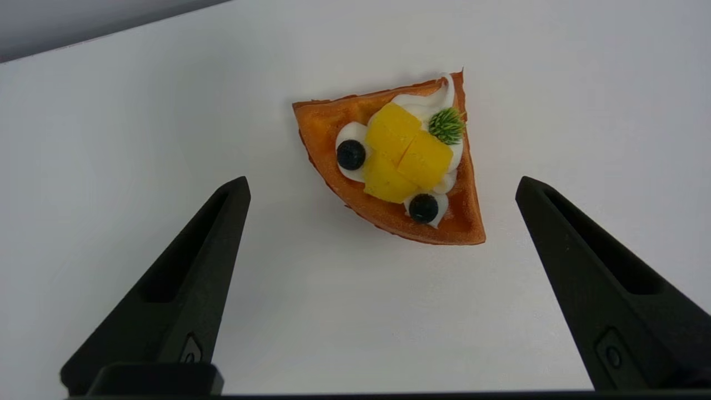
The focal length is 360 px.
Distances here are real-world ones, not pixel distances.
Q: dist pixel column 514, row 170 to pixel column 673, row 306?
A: That's roughly 13.8 centimeters.
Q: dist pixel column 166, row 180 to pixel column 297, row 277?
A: That's roughly 10.2 centimeters.
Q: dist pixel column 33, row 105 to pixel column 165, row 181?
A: That's roughly 10.7 centimeters.
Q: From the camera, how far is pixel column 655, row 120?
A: 19.2 centimeters.
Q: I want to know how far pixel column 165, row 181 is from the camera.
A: That's 22.3 centimeters.
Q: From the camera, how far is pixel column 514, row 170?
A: It's about 20.0 centimeters away.
